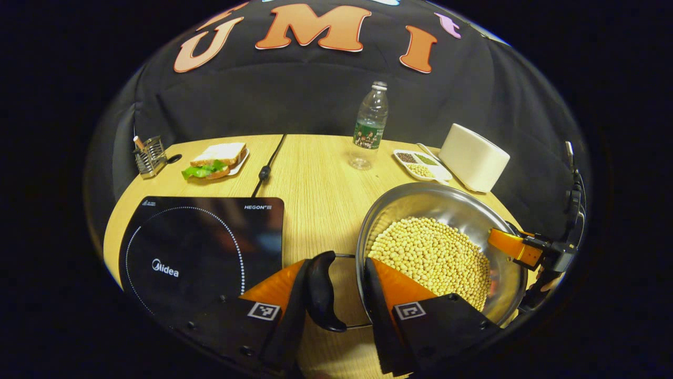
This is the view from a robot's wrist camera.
The actual distance between the point at (443, 172) and the point at (443, 205) is close to 242 millimetres.
The actual distance between the point at (327, 135) and the point at (301, 209) is close to 381 millimetres.
The actual distance between the point at (363, 248) and the point at (371, 140) is close to 273 millimetres.
Measured from the camera, the farther of the point at (301, 209) and the point at (437, 104) is the point at (437, 104).
